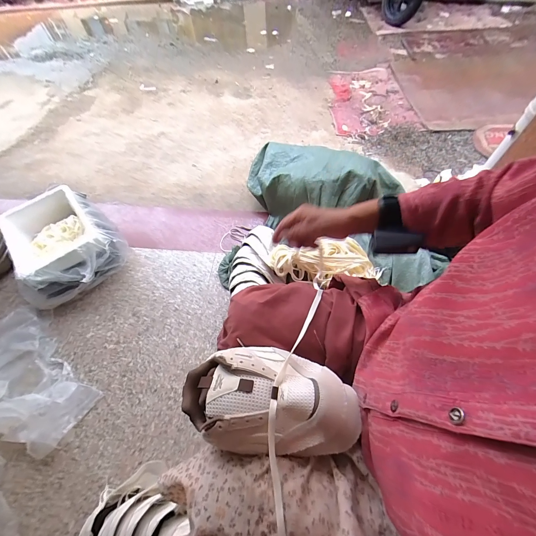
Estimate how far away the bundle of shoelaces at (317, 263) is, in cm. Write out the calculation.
Opposite edges: (271, 269), (367, 256)
Actual size ≈ 27.6 cm
Size in pixels = √((367 − 271)² + (269 − 256)²) = 97 px
Focal length ≈ 270 px
Depth = focal length × actual size ÷ size in pixels = 270 × 27.6 ÷ 97 = 76.8 cm
